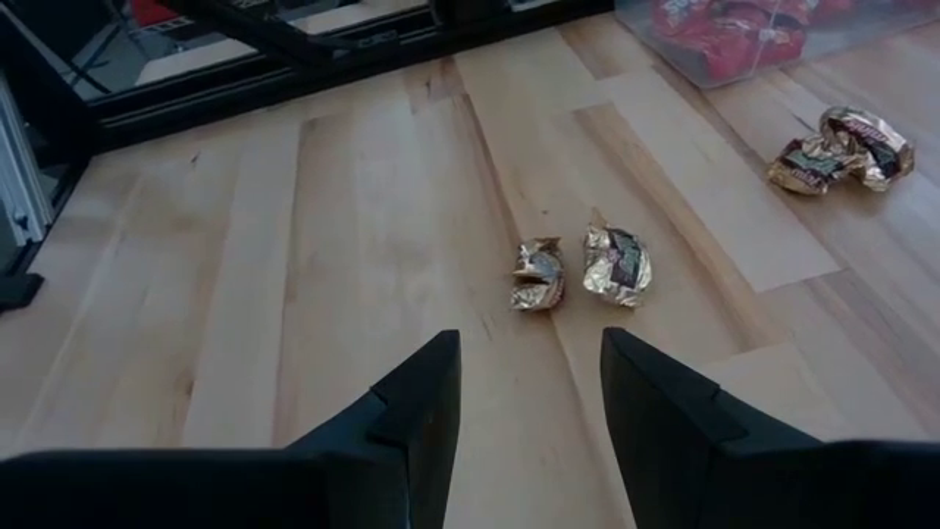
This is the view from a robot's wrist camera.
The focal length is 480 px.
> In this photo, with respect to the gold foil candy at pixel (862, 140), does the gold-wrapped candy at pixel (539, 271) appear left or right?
Left
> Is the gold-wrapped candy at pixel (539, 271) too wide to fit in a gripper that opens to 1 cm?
Yes
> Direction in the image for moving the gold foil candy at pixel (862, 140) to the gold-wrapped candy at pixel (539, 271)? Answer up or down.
Down
